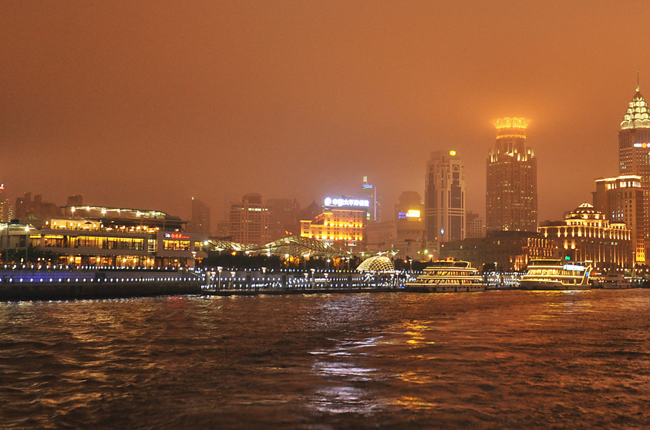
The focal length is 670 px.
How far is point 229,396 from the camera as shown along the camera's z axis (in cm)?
2502

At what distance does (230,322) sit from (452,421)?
3953 cm

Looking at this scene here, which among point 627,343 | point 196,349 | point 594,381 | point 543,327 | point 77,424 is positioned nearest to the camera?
point 77,424

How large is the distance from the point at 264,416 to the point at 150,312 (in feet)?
165

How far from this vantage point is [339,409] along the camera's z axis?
75.8 ft

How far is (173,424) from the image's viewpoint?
20656 mm

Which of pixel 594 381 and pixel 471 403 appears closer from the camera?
pixel 471 403

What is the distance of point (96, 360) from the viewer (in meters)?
33.8

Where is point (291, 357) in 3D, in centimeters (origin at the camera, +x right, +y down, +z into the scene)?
(-180, 769, 3688)

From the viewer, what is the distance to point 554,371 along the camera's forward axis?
33056 mm

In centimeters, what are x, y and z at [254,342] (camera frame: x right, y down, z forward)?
(-455, 817, 4360)

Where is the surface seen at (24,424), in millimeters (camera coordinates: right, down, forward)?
(-9025, 6276, 20443)

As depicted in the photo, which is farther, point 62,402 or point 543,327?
point 543,327

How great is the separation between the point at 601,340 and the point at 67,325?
39.9 metres

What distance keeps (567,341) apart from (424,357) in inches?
604

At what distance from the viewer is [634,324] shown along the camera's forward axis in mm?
65235

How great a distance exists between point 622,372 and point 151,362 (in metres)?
23.1

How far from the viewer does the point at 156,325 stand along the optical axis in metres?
54.2

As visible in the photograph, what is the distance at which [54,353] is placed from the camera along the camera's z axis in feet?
118

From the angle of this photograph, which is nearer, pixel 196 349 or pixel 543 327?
pixel 196 349

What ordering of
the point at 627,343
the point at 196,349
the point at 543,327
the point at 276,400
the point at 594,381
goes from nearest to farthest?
the point at 276,400 < the point at 594,381 < the point at 196,349 < the point at 627,343 < the point at 543,327

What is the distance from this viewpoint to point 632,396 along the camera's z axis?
27.1 m

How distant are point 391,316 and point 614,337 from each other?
24.9 metres
